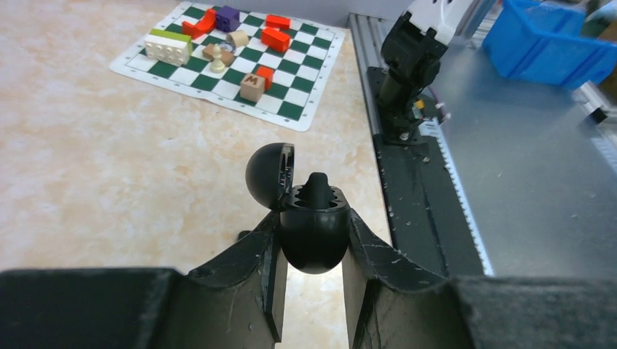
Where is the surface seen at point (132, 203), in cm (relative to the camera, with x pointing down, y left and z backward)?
(3.5, 21.7, -37.4)

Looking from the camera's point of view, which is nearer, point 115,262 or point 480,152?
point 115,262

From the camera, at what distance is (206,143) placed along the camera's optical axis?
0.45 m

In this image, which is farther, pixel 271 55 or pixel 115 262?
pixel 271 55

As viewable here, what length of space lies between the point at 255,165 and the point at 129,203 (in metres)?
0.32

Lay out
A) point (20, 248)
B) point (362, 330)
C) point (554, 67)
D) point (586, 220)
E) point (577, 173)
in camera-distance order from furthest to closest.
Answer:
point (554, 67), point (577, 173), point (586, 220), point (20, 248), point (362, 330)

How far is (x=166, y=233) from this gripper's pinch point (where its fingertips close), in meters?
0.28

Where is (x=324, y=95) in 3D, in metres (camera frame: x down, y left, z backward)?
(-0.140, -0.019, -0.557)

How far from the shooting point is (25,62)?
0.47 m

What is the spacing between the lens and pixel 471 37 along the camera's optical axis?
0.79m

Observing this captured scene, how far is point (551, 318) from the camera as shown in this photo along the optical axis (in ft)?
0.10

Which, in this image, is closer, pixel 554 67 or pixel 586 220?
pixel 586 220

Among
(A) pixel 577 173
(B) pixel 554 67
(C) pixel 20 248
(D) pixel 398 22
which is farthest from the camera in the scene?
(B) pixel 554 67

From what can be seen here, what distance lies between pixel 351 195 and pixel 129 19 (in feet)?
1.73

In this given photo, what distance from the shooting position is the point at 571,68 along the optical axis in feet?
2.23

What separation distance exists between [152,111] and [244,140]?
0.14m

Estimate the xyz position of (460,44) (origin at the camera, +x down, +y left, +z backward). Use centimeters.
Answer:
(-31.6, -35.8, -75.8)

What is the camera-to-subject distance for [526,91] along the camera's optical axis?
0.69 meters

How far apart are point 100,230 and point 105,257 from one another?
0.03 meters

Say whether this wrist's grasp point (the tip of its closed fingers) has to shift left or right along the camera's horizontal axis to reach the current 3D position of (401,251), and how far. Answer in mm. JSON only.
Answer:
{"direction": "right", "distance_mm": 113}

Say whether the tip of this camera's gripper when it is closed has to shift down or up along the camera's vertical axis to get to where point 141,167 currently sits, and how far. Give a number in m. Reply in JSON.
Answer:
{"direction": "up", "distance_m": 0.028}

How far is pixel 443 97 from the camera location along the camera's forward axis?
61.8cm

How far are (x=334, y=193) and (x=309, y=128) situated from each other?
1.291 ft

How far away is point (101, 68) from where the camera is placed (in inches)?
19.45

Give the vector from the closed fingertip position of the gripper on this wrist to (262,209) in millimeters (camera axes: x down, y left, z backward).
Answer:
(26, 66, -254)

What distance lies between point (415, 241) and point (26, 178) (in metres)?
0.48

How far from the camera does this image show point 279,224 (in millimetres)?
117
